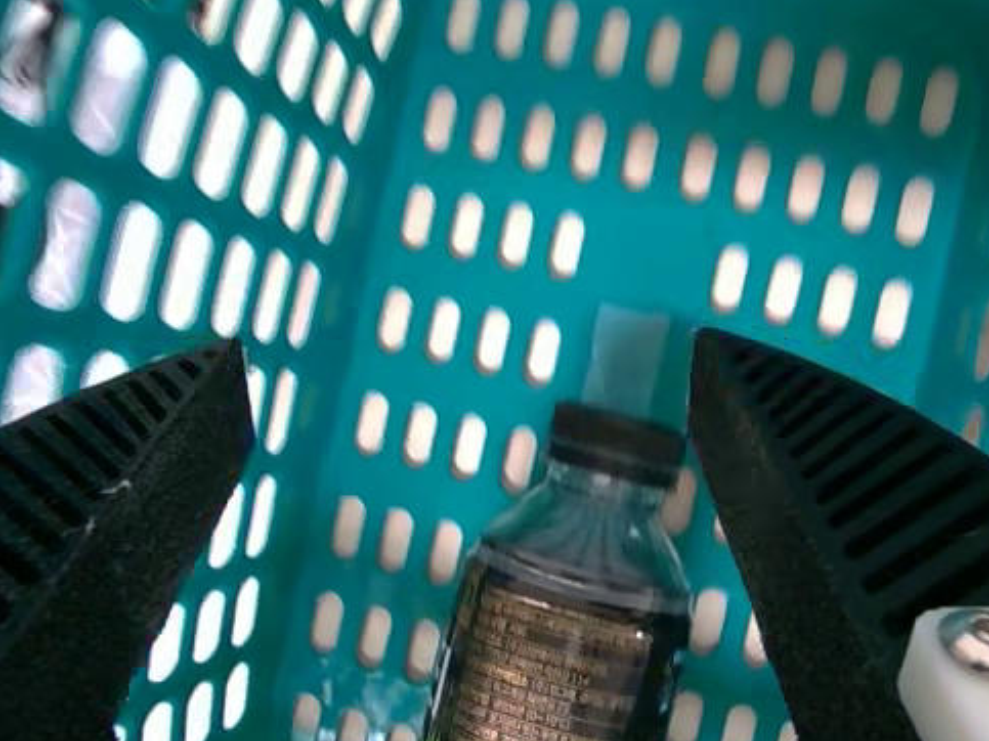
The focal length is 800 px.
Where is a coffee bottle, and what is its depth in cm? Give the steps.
Pixel: (553, 690)
Endpoints: (453, 624), (675, 676)
Size in the image = sqrt((675 - 453)^2 + (676 - 624)^2) = 228 px
Physical size: about 6.2 cm
Distance from the camera = focal length * physical size / size in the image = 800 * 6.2 / 228 = 21.8 cm
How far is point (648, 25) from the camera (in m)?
0.273
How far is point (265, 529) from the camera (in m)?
0.271
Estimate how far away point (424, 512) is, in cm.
28.9
